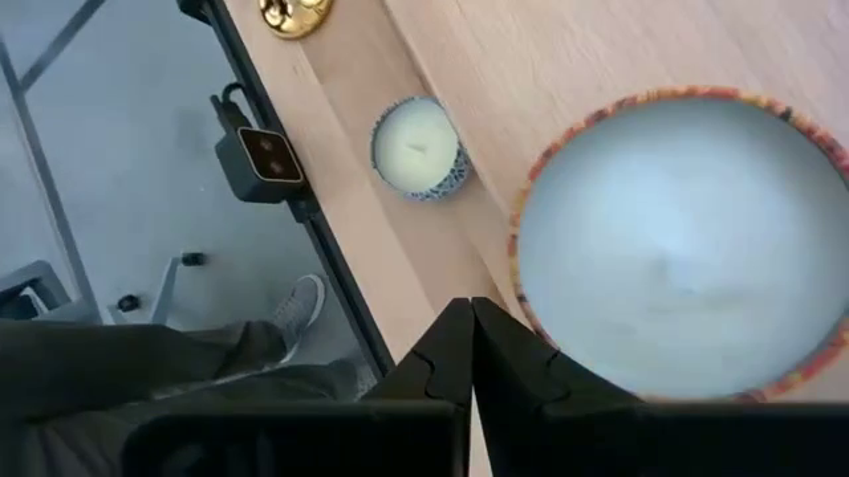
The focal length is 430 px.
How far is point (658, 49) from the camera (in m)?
0.11
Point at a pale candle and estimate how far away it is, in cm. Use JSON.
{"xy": [419, 160], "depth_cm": 25.9}
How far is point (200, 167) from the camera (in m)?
1.47
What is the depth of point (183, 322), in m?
1.54
